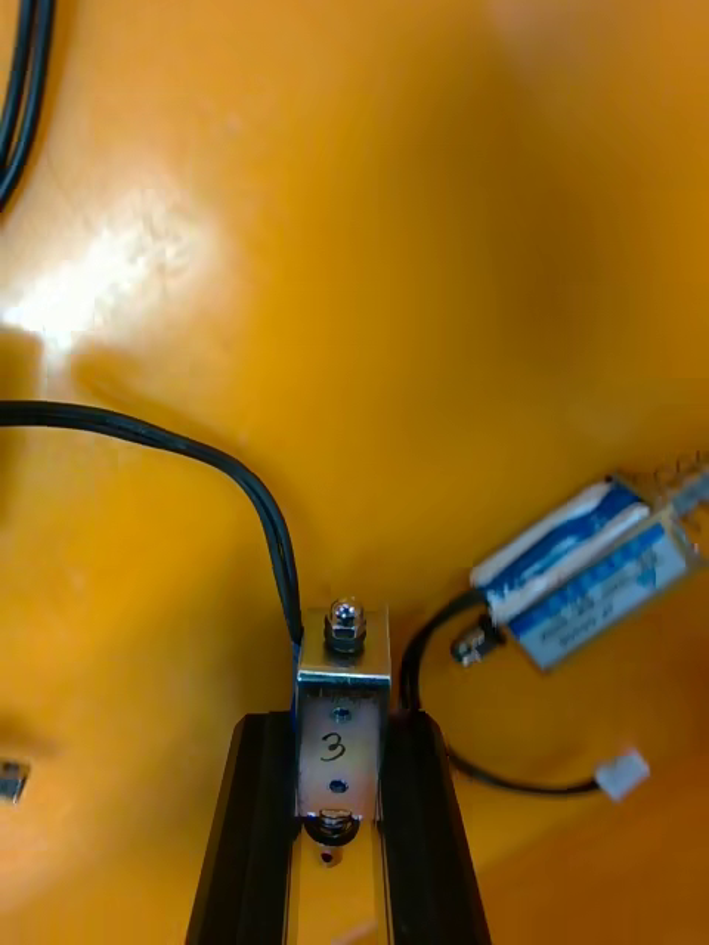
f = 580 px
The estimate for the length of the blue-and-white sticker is 2.6 cm.
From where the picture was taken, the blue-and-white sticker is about 8.4 cm away.
